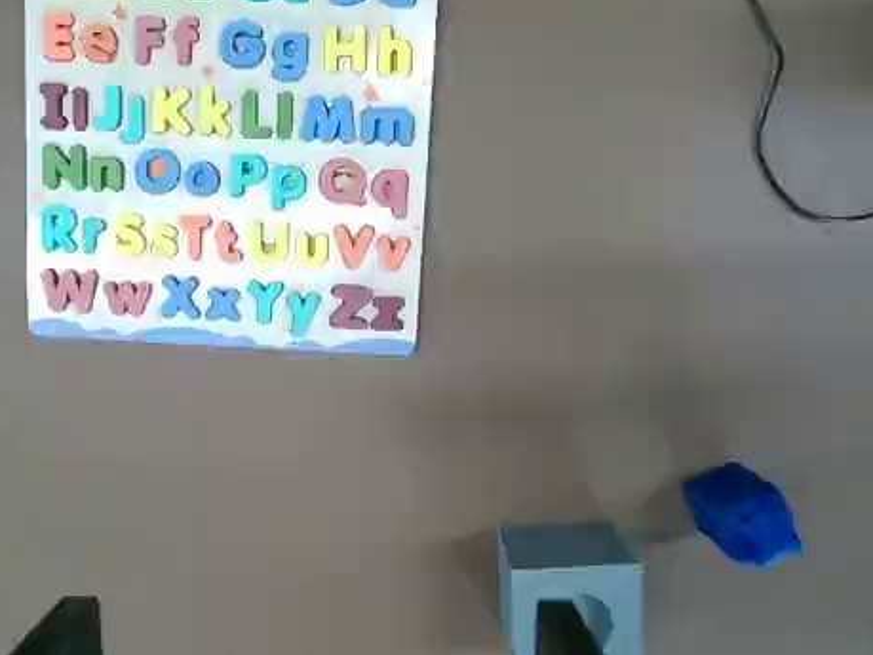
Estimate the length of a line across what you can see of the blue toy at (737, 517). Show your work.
Actual span ≈ 6.2 cm
Opposite edges: (704, 532), (784, 498)
Apparent span = sqrt((784 - 704)^2 + (532 - 498)^2) = 87 px
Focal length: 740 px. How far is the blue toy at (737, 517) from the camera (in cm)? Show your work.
Depth = focal length * actual span / apparent span = 740 * 6.2 / 87 = 52.7 cm
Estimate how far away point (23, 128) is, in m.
0.547
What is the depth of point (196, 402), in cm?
57.9
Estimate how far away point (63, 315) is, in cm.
56.9
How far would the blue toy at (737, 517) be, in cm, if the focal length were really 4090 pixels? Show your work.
Depth = focal length * actual span / apparent span = 4090 * 6.2 / 87 = 291.5 cm
